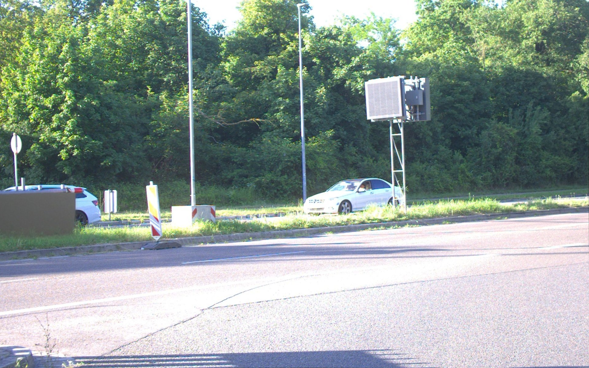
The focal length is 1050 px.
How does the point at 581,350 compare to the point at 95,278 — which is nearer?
the point at 581,350

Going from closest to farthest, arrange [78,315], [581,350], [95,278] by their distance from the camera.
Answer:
1. [581,350]
2. [78,315]
3. [95,278]

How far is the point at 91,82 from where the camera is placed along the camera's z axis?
48.5 metres

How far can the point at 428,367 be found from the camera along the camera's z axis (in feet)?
26.3

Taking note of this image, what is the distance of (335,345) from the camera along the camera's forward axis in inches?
358

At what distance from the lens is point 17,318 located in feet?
36.7

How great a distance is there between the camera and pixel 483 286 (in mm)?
13432

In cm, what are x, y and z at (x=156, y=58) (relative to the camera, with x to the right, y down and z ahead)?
(-827, -747, 6289)

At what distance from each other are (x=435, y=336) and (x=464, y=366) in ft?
4.93

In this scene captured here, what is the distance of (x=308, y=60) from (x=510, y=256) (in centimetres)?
4440

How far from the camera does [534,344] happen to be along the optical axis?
916 centimetres

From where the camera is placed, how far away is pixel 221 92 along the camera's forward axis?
5878 centimetres

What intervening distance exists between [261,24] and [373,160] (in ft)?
38.6

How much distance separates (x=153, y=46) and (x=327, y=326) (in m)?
51.5

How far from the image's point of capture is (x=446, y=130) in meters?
65.6

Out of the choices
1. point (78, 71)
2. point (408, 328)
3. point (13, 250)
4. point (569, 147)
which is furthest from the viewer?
point (569, 147)

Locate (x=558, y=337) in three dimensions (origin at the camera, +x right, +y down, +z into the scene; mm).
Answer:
(2393, 1383, 9555)

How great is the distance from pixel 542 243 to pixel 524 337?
38.8 ft

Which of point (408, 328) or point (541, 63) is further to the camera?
point (541, 63)

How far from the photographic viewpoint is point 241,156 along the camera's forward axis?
56755 mm

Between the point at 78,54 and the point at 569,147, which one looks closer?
the point at 78,54

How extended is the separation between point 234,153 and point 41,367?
160 feet

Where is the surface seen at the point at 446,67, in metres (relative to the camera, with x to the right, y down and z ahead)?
(9.95, -7.56, 69.04)
